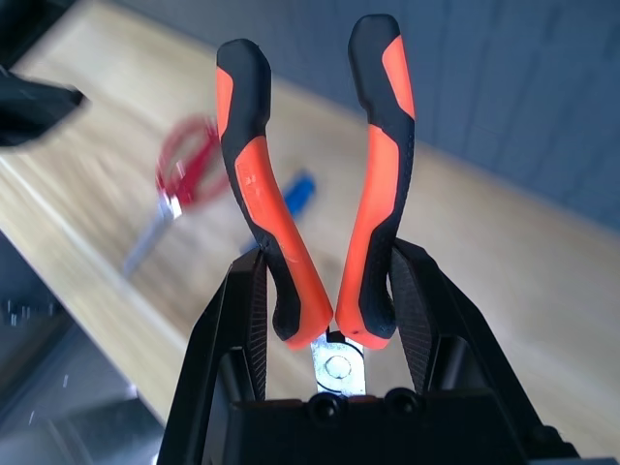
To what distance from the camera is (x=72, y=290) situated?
340 mm

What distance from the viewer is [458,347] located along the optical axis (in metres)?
0.08

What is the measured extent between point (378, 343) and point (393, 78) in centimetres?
8.0

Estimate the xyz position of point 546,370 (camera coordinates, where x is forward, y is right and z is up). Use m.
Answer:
(0.241, 0.155, -0.088)

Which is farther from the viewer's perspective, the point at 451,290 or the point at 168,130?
the point at 168,130

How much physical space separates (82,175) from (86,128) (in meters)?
0.07

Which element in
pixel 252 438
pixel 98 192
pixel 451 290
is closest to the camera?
pixel 252 438

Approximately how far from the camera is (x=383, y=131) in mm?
109

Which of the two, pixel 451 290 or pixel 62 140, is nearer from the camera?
pixel 451 290

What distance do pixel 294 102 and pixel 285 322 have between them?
11.44 inches

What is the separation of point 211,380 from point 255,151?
65 millimetres

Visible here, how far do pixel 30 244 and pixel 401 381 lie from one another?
365mm

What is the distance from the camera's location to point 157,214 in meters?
0.35

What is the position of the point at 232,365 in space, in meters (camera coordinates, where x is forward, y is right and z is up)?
(0.083, -0.016, -0.029)

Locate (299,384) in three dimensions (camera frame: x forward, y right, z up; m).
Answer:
(0.274, -0.004, -0.109)

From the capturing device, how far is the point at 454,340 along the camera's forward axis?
0.08m

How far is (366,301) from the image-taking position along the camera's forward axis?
11.9 cm

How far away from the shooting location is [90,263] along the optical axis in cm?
34.7

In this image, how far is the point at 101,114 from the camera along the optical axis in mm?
426

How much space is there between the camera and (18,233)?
0.38m

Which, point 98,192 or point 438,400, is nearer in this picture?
point 438,400

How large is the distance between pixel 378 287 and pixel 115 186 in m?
0.34

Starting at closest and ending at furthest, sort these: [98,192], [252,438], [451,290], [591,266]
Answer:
[252,438] < [451,290] < [591,266] < [98,192]
